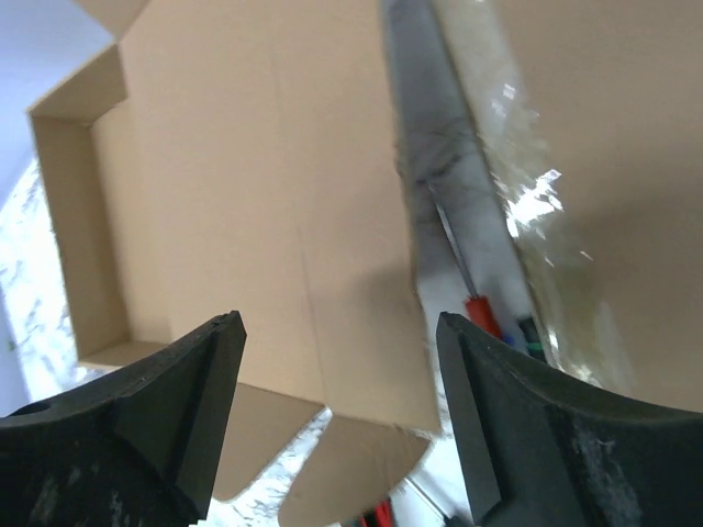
> Is the spot at pixel (527, 324) less than 0.1 m out from the lens?
No.
> How much distance separates the camera from the spot at pixel (439, 224)?
0.256 m.
> How far is the spot at pixel (53, 278) located from the spot at pixel (527, 324)?
0.641 m.
> Relative to the camera, is the spot at pixel (269, 404) farther off than the spot at pixel (121, 239)?
No.
> Report the depth value at the spot at pixel (53, 278).
0.605 m.
